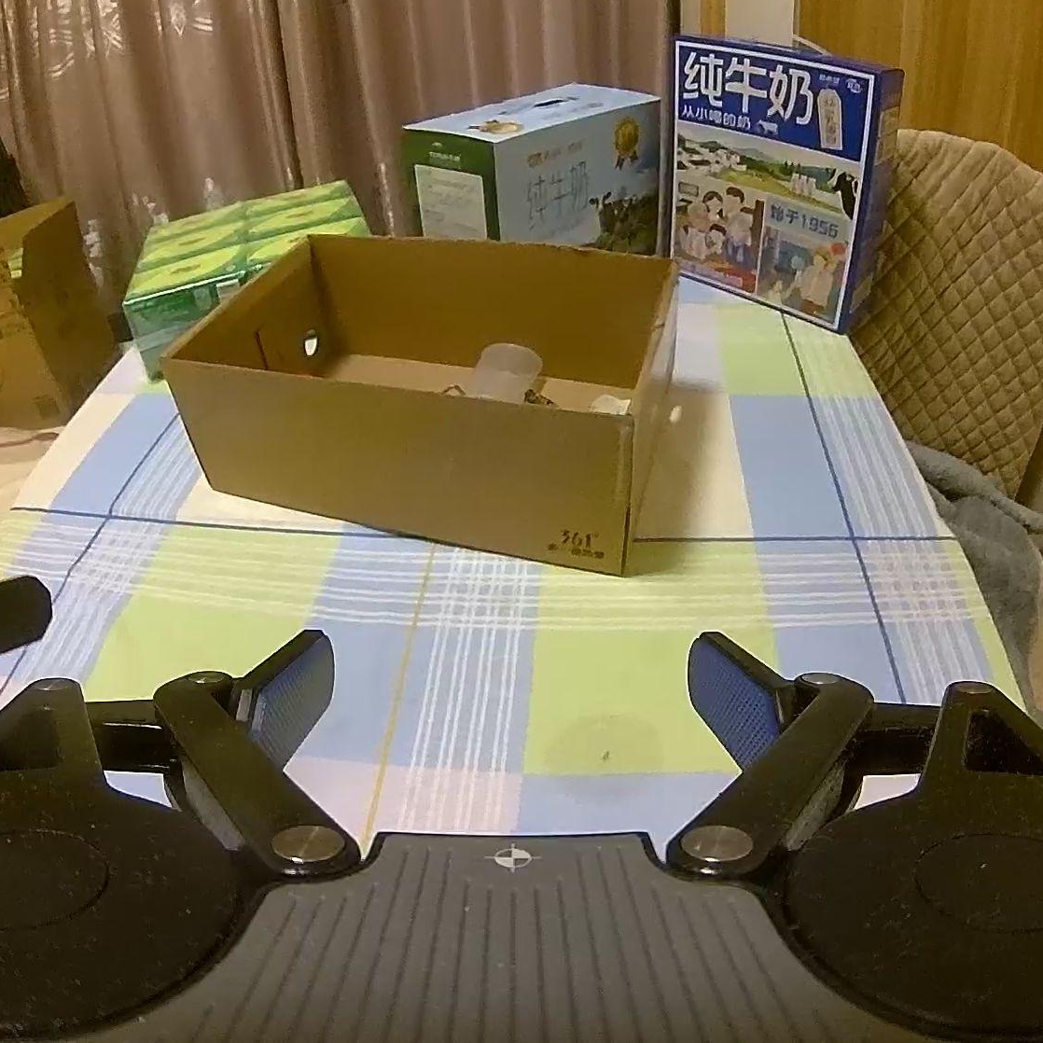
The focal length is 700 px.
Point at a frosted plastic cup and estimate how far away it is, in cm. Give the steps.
Pixel: (505, 371)
Edges: (477, 365), (533, 382)
Size in pixels = √((533 - 477)² + (382 - 365)²) = 59 px
True size ≈ 5.1 cm
Depth = focal length · true size / size in pixels = 700 · 5.1 / 59 = 60.5 cm
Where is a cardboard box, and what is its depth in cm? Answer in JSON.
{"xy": [318, 392], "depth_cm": 41.5}
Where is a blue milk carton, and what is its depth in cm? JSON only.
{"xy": [785, 139], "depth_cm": 58.5}
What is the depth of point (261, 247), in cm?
66.6
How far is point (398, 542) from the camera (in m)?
0.484
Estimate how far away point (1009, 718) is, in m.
0.068
